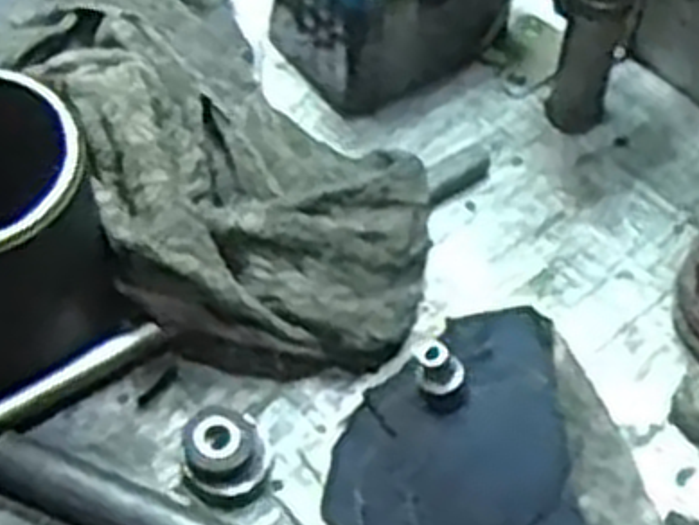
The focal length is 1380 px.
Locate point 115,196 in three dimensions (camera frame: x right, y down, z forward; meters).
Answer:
(-0.124, -0.035, 0.721)

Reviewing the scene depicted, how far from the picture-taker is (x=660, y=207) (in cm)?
78.8

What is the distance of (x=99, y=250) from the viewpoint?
0.72 metres

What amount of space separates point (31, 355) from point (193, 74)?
0.18 meters

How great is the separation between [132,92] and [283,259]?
0.411 feet

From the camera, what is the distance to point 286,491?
685 mm

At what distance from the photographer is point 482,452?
695 mm

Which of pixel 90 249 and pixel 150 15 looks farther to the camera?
pixel 150 15

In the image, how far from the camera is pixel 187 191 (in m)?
0.73

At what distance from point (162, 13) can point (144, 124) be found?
11.4 centimetres

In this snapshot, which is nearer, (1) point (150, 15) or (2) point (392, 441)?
(2) point (392, 441)

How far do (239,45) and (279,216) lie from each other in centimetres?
15.3

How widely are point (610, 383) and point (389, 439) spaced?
118 mm

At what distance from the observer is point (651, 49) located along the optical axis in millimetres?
835

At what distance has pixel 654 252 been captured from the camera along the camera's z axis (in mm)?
771

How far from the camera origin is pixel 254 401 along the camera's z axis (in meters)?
0.71

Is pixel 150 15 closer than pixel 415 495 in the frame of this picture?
No

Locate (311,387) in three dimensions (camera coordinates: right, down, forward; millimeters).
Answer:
(-20, 65, 724)

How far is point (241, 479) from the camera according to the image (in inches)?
26.50

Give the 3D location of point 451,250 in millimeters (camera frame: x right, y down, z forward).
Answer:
(55, -7, 767)

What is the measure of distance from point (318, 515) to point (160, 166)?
0.19 meters
